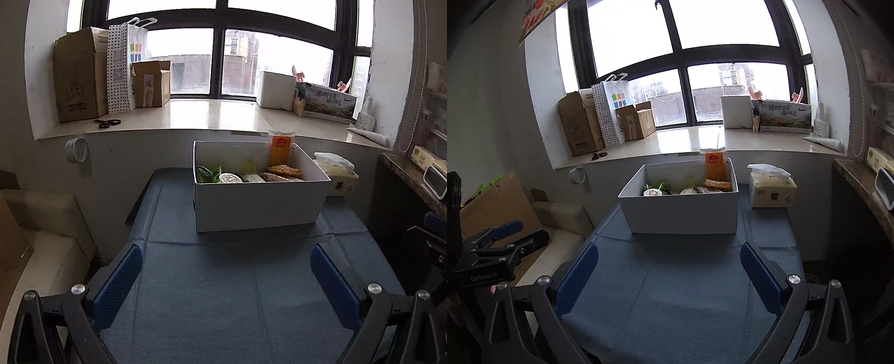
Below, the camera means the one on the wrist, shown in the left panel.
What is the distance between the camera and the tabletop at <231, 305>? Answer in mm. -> 287
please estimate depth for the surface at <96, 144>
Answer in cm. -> 58.3
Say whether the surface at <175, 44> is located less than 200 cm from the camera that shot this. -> yes
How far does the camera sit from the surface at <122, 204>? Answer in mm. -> 712
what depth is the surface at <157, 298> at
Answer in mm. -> 284
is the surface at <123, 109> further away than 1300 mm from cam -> no
